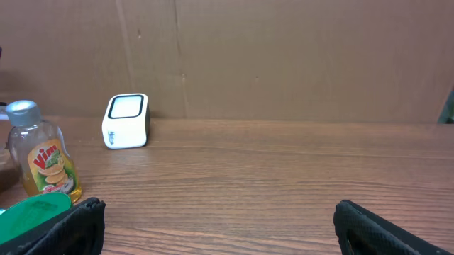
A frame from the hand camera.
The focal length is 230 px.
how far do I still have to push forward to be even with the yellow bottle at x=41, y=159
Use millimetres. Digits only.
184

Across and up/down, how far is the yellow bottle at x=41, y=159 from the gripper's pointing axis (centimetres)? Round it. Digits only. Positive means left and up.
25, -9

